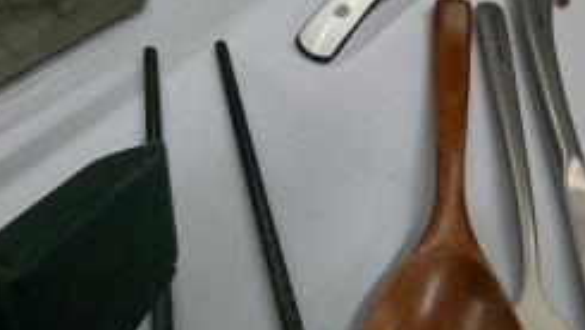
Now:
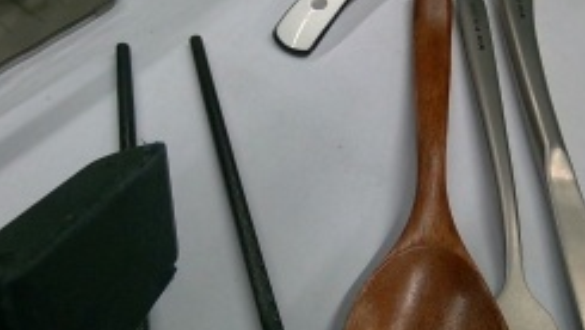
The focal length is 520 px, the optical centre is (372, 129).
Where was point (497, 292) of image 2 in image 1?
[514, 299]
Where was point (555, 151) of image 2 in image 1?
[572, 161]
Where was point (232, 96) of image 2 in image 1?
[255, 101]
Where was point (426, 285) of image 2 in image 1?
[443, 290]
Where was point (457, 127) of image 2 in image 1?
[475, 135]
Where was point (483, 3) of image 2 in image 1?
[502, 13]
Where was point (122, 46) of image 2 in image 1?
[150, 50]
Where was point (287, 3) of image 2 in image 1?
[310, 10]
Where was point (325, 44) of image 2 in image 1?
[347, 51]
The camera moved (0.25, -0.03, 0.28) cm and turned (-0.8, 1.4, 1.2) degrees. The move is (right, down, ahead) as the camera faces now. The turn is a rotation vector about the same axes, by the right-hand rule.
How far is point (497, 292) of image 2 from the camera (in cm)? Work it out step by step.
Match in image 1: (514, 299)
Lens distortion: small
Without the rotation = (514, 299) rotated by (0.8, -1.4, -1.2) degrees = (503, 287)
Parallax in x = 503 - 497 = 6 px, too small to triangulate
Depth by eye ~ 14.4 cm
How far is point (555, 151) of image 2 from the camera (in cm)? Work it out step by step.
Match in image 1: (572, 161)
Lens distortion: small
Without the rotation = (572, 161) rotated by (0.8, -1.4, -1.2) degrees = (558, 149)
Parallax in x = 558 - 555 = 3 px, too small to triangulate
Depth by eye ~ 17.5 cm
